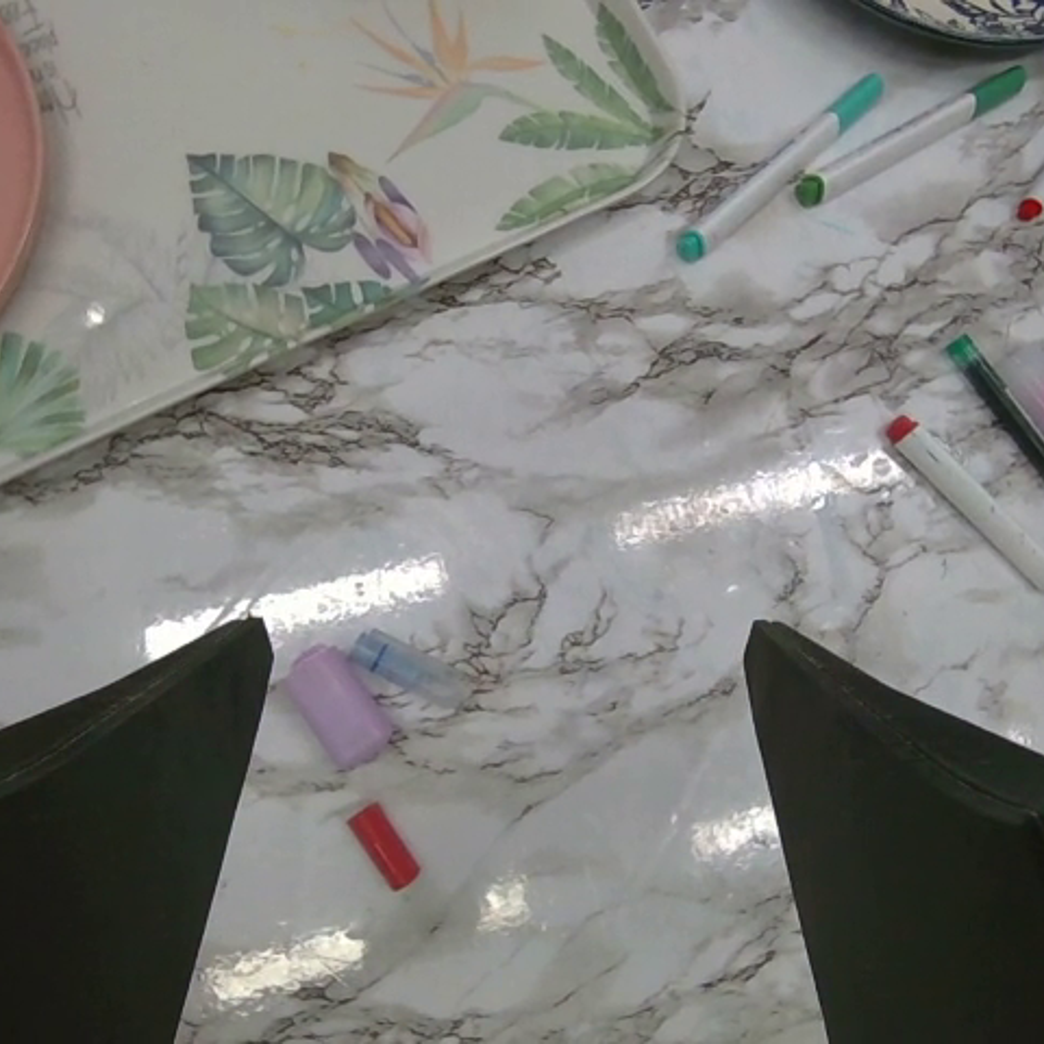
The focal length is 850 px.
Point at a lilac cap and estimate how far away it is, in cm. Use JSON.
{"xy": [340, 705], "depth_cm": 30.0}
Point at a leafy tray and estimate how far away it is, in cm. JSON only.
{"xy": [170, 88], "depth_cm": 33.9}
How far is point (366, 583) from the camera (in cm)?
32.4
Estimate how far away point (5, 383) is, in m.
0.317
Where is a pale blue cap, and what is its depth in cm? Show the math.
Location: (403, 662)
Edges: (356, 642), (466, 697)
Size in pixels = √((466 - 356)² + (697 - 642)²) = 123 px
Actual size ≈ 4.6 cm
Depth = focal length · actual size / size in pixels = 850 · 4.6 / 123 = 31.8 cm
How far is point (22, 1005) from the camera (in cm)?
8.0
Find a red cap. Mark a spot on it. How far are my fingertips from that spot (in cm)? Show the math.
Where the fingertips would meet: at (506, 640), depth ≈ 14.9 cm
Red cap: at (381, 842), depth ≈ 30.4 cm
Forward = object depth - fingertip depth = 30.4 - 14.9 = 15.5 cm
Right of the fingertips ≈ -5.1 cm
Down from the fingertips ≈ 9.2 cm
Total distance = √(forward² + right² + down²) = √(15.5² + (-5.1)² + 9.2²) = 18.7 cm
